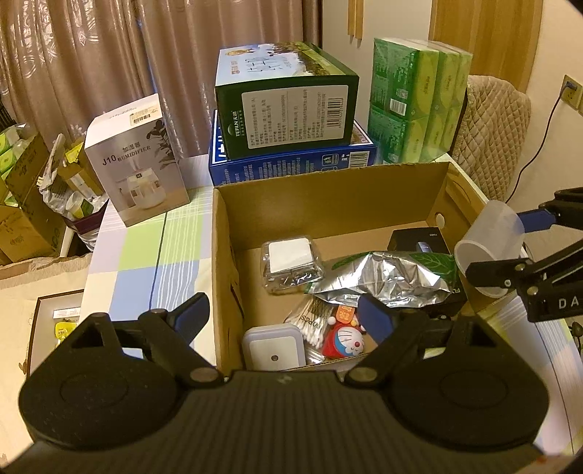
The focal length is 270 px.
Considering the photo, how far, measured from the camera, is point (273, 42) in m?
0.940

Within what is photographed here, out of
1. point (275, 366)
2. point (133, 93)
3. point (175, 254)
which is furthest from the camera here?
point (133, 93)

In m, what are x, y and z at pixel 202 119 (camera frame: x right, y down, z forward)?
(-0.395, -0.536, 1.163)

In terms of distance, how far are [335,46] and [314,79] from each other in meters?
0.816

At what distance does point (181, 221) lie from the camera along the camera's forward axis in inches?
17.41

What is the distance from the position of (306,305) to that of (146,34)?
3.555ft

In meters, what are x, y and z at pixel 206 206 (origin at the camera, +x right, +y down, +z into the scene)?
(-0.140, -0.048, 0.463)

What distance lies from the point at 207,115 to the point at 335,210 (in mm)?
1044

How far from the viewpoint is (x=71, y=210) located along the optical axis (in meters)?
0.734

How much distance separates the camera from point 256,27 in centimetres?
87.8

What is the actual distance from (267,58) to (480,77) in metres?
0.560

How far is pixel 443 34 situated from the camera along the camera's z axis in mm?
425

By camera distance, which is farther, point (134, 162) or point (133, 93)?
point (133, 93)

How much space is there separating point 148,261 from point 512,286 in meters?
0.446

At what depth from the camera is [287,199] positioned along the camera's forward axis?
0.325m

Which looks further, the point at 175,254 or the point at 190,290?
the point at 175,254

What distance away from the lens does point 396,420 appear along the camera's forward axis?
4.6 cm

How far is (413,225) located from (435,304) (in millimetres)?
190

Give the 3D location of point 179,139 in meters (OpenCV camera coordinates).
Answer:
(-0.520, -0.459, 1.207)

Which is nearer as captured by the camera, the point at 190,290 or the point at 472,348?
the point at 472,348

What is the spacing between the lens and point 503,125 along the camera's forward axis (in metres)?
0.589

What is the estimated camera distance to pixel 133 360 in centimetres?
6.1

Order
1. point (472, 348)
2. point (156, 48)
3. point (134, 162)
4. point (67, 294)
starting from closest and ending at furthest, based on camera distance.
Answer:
point (472, 348) → point (134, 162) → point (67, 294) → point (156, 48)
